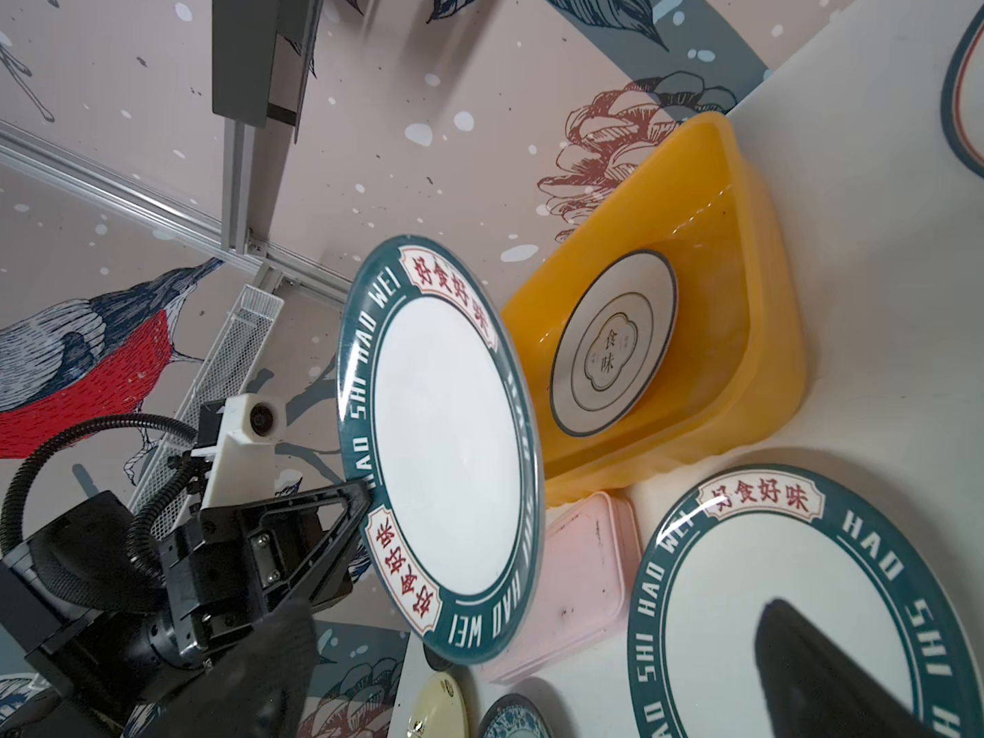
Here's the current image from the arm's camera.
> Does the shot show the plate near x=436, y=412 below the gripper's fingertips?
No.
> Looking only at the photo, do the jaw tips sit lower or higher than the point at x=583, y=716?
Higher.
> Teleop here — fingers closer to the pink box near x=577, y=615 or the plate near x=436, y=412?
The plate.
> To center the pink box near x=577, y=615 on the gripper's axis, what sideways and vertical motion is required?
Right: 3.2 cm; down: 21.8 cm.
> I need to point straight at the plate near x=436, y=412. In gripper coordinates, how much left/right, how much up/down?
Left: 4.7 cm; down: 3.6 cm.
